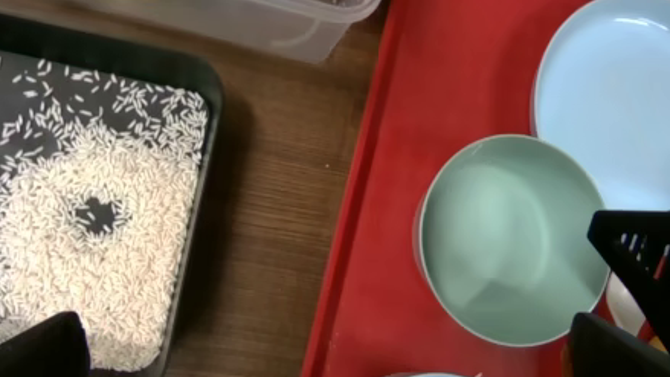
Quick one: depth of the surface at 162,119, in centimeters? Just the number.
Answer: 29.6
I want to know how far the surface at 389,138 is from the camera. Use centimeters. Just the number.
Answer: 32.4
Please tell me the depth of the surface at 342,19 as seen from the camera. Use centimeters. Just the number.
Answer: 22.7
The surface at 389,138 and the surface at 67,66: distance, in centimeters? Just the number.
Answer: 20.2
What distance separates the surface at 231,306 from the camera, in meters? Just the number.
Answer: 0.298
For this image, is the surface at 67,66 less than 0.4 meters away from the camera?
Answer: yes
